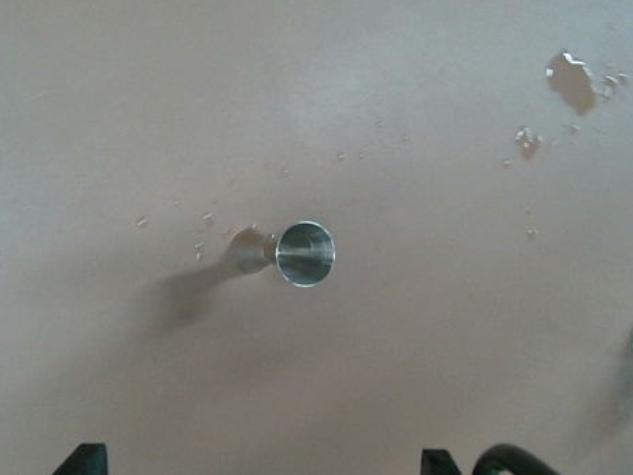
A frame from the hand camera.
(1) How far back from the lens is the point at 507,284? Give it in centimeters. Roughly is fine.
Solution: 64 cm
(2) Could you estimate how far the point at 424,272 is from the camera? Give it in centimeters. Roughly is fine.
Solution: 58 cm
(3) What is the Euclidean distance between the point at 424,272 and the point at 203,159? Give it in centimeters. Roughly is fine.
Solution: 27 cm
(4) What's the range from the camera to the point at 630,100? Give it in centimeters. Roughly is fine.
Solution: 74 cm
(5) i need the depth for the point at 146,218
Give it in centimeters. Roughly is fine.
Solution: 45 cm
